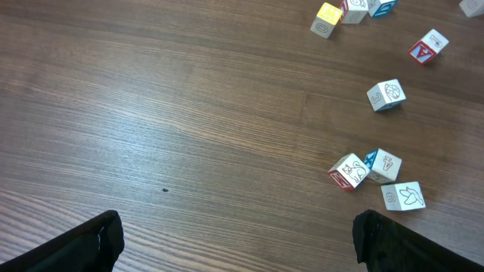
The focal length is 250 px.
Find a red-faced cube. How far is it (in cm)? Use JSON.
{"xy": [429, 47], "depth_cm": 34.1}
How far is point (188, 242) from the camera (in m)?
0.285
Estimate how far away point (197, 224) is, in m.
0.291
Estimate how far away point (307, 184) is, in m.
0.309
